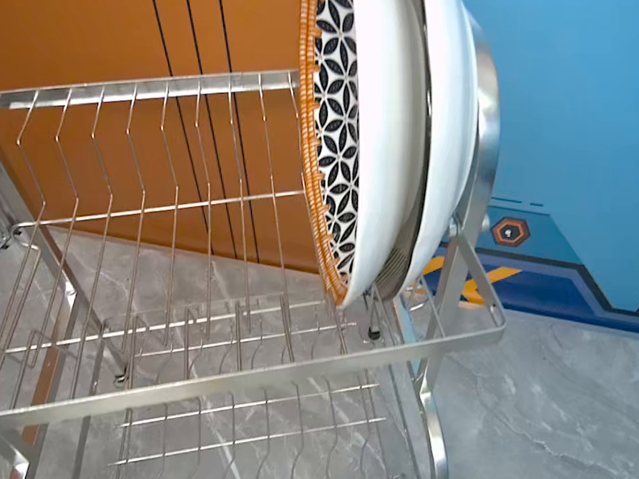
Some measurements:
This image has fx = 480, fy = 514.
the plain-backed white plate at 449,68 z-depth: 0.182 m
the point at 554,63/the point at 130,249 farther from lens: The point at 130,249
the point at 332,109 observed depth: 0.352 m
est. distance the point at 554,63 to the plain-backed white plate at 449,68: 0.329 m
